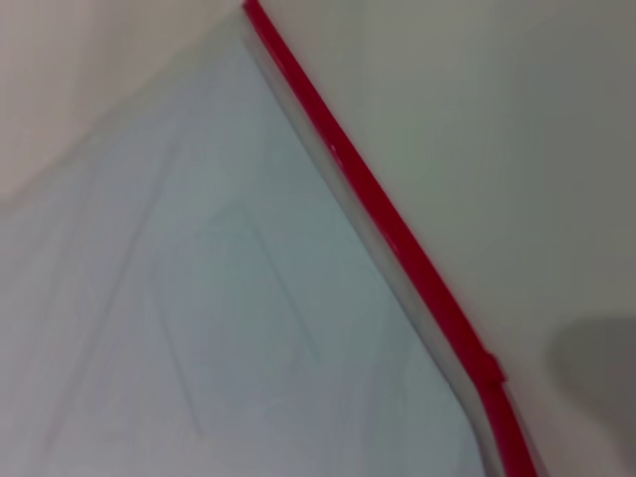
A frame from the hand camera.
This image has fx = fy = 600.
So how far away from us is point [630, 63] in this picture?
[1] 0.388 metres [2] 0.229 metres
[2] 0.229 metres
